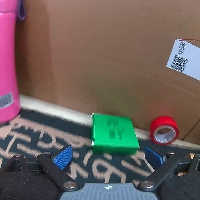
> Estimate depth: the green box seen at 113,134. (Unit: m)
0.171 m
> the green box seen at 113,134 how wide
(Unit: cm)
6.1 cm
